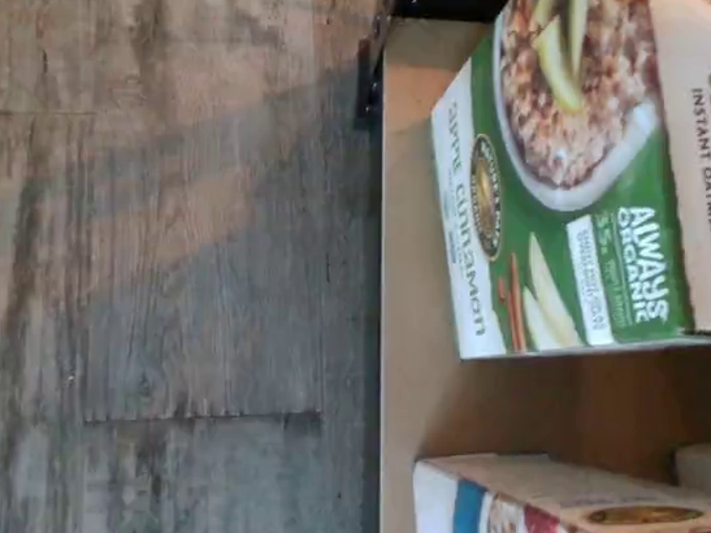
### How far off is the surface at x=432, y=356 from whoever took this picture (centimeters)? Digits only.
38.3

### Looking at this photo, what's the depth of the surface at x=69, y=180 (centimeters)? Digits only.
46.0

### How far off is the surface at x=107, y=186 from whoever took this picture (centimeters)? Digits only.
46.1

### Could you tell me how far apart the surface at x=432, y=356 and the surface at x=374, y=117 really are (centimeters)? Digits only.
14.4

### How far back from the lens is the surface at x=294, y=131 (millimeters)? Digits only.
476

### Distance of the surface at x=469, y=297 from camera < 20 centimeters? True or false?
false

